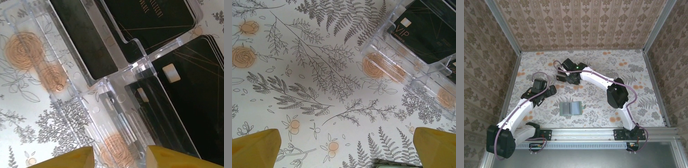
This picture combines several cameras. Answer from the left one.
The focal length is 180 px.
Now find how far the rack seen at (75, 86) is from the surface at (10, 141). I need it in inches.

Approximately 3.5 inches.

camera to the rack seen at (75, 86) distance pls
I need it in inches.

Approximately 7.6 inches.

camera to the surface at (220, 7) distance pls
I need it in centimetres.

Approximately 20.6 centimetres.

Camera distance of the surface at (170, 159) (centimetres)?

Approximately 7.2 centimetres.

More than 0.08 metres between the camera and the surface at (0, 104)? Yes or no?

Yes.

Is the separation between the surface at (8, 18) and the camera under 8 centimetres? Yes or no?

No.

